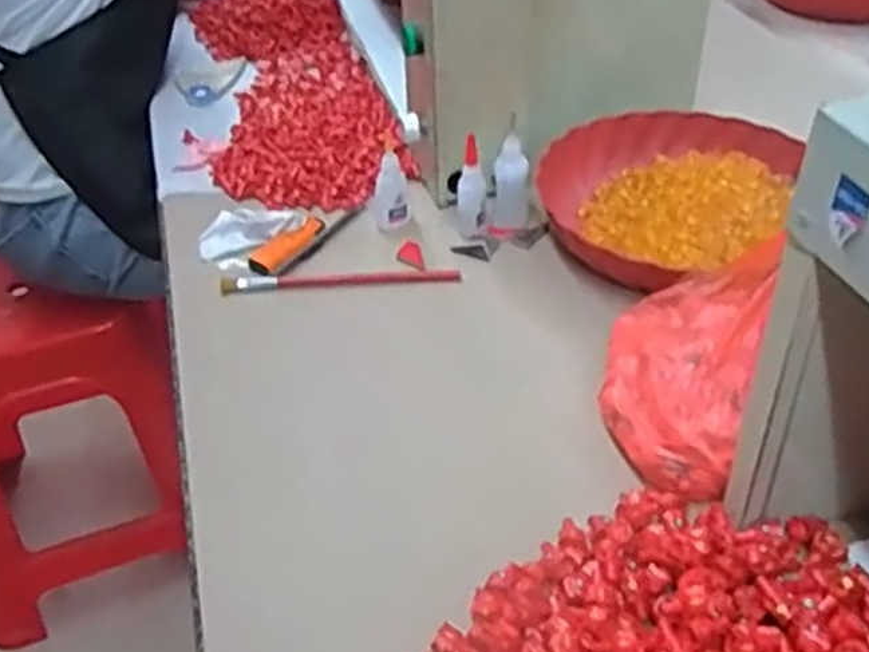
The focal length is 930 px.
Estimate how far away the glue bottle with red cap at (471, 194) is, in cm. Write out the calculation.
Edge pixels: (471, 134), (471, 241)
True span ≈ 9.1 cm
Span in the image = 241 − 134 = 107 px
Distance = focal length × true span ÷ span in the image = 930 × 9.1 ÷ 107 = 79.1 cm
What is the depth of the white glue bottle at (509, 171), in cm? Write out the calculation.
Edge pixels: (515, 120), (502, 236)
True span ≈ 9.9 cm
Span in the image = √((515 − 502)² + (236 − 120)²) = 117 px
Distance = focal length × true span ÷ span in the image = 930 × 9.9 ÷ 117 = 78.7 cm
